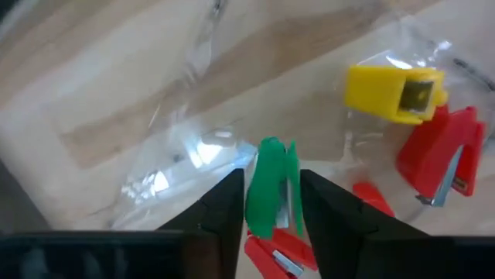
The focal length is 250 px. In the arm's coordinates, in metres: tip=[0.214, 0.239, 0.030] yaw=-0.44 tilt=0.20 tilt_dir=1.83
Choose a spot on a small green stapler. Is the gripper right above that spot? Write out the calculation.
Small green stapler: at (271, 186)
Going straight down, the gripper lands at: (272, 185)
Error right in the image ~ -0.001 m
Error up in the image ~ 0.004 m
Image right, in the arm's axes = (cos(yaw), sin(yaw)) = (cos(-0.44), sin(-0.44)) = (0.905, -0.426)
Image up, in the arm's axes = (-sin(yaw), cos(yaw)) = (0.426, 0.905)
Move = error right * image right + error up * image up = -0.001 * (0.905, -0.426) + 0.004 * (0.426, 0.905) = (0.001, 0.004) m
Target = tip + move = (0.214, 0.239) + (0.001, 0.004) = (0.215, 0.243) m
Length of the move = sqrt(0.001**2 + 0.004**2) = 0.004 m
Lined up (within 0.02 m)? 0.004 < 0.02, so yes
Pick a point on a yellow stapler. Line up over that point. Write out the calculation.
Yellow stapler: at (394, 94)
Going straight down, the gripper lands at: (272, 185)
Error right in the image ~ 0.041 m
Error up in the image ~ 0.040 m
Image right, in the arm's axes = (cos(yaw), sin(yaw)) = (cos(-0.44), sin(-0.44)) = (0.905, -0.426)
Image up, in the arm's axes = (-sin(yaw), cos(yaw)) = (0.426, 0.905)
Move = error right * image right + error up * image up = 0.041 * (0.905, -0.426) + 0.040 * (0.426, 0.905) = (0.054, 0.019) m
Target = tip + move = (0.214, 0.239) + (0.054, 0.019) = (0.268, 0.258) m
Length of the move = sqrt(0.054**2 + 0.019**2) = 0.057 m
Already lined up (within 0.02 m)? 0.057 >= 0.02, so no
